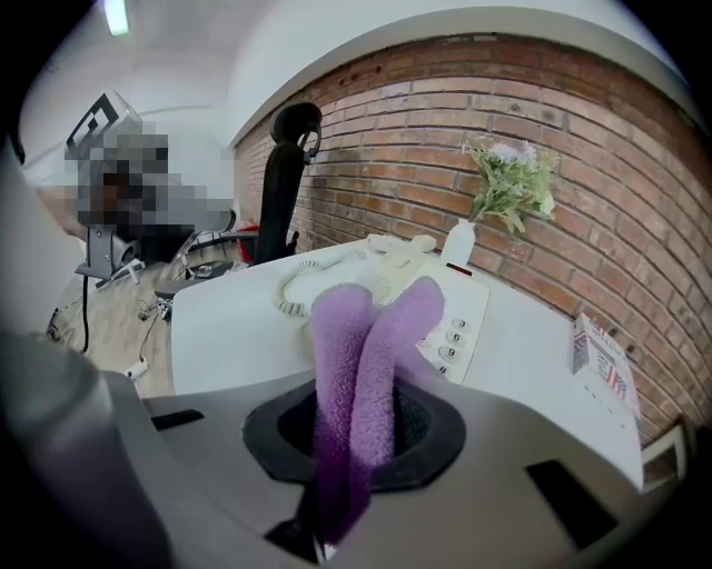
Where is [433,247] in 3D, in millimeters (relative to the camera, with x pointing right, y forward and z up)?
(215, 446, 103)

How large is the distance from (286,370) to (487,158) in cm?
46.4

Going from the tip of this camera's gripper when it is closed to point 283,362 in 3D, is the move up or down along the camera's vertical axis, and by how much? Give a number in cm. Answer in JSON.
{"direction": "down", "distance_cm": 2.7}

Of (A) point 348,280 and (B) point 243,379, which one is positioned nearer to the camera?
(B) point 243,379

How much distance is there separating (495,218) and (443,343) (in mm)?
407

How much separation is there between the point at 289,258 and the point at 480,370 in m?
0.384

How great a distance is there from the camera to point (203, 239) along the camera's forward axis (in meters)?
2.015

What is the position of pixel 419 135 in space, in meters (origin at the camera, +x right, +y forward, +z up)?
(0.185, 0.385, 0.441)

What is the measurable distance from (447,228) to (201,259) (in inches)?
111.04

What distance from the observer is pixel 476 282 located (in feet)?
0.646

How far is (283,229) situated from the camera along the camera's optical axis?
55.5 cm

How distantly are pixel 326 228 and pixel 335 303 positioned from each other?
2.601ft

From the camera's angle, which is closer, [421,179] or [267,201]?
[267,201]

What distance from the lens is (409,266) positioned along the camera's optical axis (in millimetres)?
234

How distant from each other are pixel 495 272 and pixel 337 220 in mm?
649

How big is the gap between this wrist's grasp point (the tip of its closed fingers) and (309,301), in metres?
0.147

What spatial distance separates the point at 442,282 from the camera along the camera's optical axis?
0.201 meters

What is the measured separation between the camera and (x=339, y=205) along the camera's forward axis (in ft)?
2.312

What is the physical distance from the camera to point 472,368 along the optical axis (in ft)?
0.538

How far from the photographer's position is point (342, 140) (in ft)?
1.877

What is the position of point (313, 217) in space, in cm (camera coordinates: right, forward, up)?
(-24.3, 87.3, 36.6)

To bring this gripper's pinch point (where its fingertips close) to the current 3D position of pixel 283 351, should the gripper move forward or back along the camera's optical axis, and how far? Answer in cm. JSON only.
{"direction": "forward", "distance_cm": 5.7}

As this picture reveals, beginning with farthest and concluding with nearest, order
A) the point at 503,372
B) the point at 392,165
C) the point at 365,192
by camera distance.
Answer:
the point at 365,192 → the point at 392,165 → the point at 503,372

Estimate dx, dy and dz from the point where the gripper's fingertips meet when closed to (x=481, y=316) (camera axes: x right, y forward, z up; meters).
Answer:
(0.143, 0.053, 0.017)

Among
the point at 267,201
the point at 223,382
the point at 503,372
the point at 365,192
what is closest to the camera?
the point at 223,382

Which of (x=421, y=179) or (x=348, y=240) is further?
(x=348, y=240)

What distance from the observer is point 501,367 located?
0.539 ft
